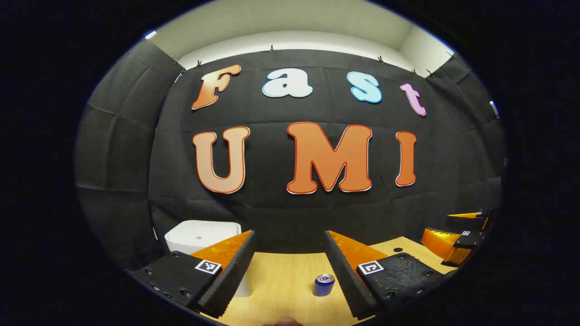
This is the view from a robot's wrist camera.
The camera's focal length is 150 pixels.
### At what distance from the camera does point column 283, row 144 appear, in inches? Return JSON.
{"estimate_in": 23.1}

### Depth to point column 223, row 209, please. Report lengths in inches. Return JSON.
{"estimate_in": 24.7}

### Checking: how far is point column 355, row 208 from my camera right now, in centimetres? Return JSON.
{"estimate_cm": 59.2}

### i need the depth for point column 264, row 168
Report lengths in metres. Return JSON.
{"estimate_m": 0.587}

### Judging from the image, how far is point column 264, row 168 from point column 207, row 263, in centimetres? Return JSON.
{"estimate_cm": 53.0}

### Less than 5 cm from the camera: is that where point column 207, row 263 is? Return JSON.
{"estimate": false}

